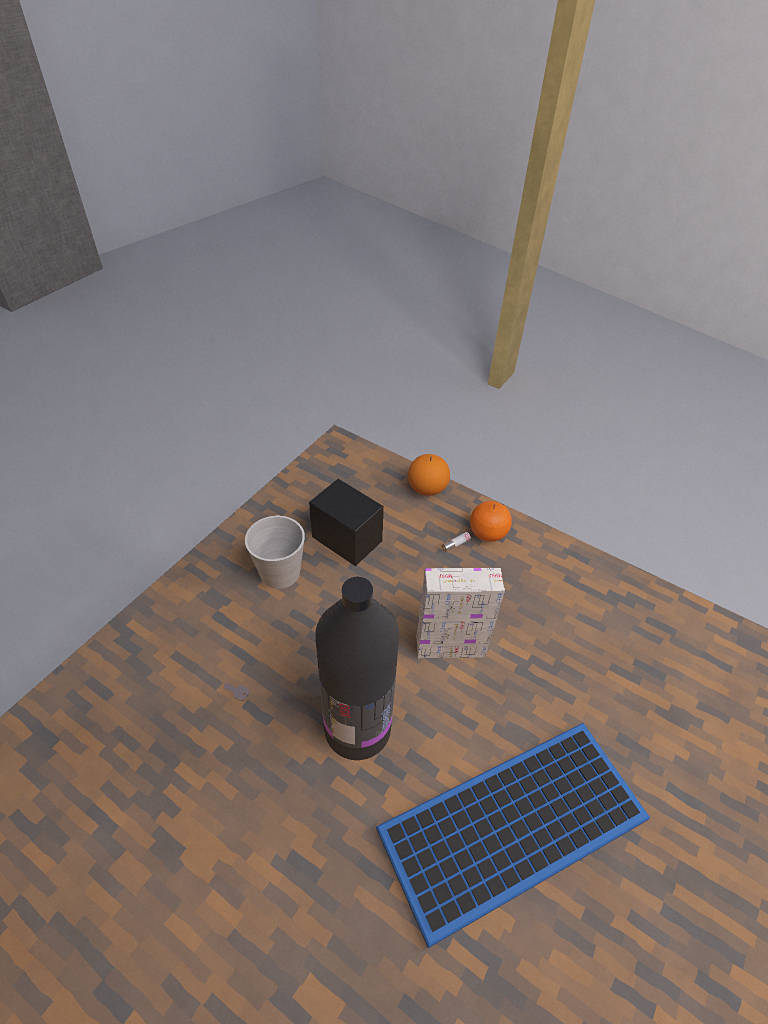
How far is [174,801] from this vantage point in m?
0.77

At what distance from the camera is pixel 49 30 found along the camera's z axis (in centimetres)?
241.2

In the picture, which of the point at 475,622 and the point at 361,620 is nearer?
the point at 361,620

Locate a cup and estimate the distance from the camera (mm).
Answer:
[276,545], 998 mm

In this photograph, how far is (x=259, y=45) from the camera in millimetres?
3043

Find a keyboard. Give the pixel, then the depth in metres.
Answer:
[507, 831], 0.738 metres

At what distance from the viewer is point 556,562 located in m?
1.03

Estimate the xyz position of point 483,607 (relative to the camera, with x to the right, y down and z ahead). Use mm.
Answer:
(128, 122, 812)

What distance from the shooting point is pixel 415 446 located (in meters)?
2.15

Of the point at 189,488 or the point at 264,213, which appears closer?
the point at 189,488

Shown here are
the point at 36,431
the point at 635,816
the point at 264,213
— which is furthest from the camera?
the point at 264,213

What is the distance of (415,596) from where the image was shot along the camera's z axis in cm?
97.7

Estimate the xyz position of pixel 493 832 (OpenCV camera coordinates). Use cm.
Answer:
(12.8, 37.4, 73.9)

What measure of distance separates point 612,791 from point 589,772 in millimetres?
32

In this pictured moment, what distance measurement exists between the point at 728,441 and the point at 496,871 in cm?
196.9

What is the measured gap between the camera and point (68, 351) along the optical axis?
2.47m

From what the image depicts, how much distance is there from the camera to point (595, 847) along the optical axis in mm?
732

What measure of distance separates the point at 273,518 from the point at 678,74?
2383 mm

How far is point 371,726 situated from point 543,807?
23.0 centimetres
